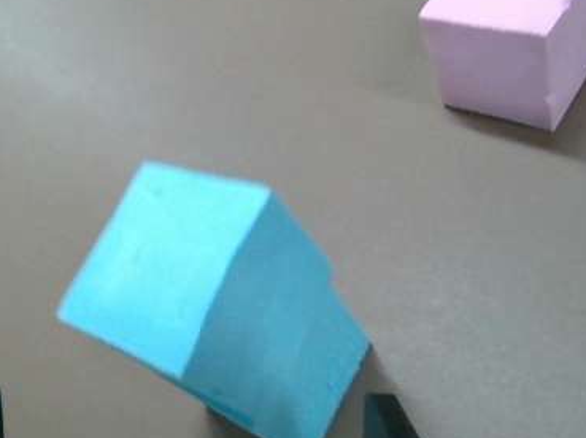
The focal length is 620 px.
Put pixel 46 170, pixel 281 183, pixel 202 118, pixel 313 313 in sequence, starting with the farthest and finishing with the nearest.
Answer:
pixel 46 170
pixel 202 118
pixel 281 183
pixel 313 313

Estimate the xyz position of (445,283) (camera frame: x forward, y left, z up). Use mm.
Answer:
(289, -68, -29)

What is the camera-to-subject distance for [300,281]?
218mm

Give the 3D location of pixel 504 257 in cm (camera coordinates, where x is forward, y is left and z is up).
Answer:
(28.5, -9.3, -1.7)

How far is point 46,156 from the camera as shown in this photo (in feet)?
1.51

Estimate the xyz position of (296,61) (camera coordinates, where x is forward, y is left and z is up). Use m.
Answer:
(0.407, -0.002, 0.106)

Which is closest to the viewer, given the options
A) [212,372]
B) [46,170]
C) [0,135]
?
[212,372]

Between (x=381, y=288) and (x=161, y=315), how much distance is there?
0.14 m

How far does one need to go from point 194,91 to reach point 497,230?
0.774 feet

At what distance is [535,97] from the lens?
29.4 centimetres

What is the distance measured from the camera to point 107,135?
44.6cm

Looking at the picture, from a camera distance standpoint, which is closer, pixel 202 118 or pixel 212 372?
pixel 212 372

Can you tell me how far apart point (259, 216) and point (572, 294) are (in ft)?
0.49

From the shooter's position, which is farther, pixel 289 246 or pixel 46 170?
pixel 46 170

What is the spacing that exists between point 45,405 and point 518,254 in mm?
260

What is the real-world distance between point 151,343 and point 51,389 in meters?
0.20

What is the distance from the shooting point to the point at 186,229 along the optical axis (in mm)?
193

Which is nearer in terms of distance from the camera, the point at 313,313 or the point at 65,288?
the point at 313,313

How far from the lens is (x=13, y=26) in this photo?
607mm

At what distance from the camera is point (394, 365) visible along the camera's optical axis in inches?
10.95

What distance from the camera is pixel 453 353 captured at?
0.27 meters

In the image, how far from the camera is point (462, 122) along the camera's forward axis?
13.06 inches

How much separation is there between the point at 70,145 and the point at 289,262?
310 mm
